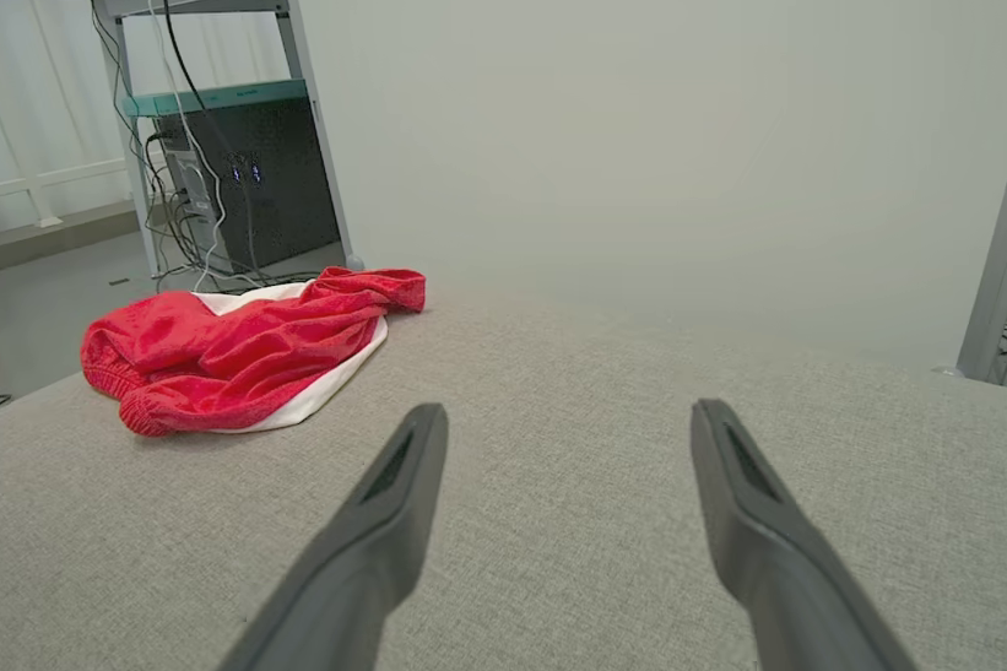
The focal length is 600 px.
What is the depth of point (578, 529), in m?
0.272
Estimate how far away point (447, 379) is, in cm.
41.2
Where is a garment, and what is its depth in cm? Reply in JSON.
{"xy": [242, 347], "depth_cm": 37.9}
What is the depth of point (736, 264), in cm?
74.2
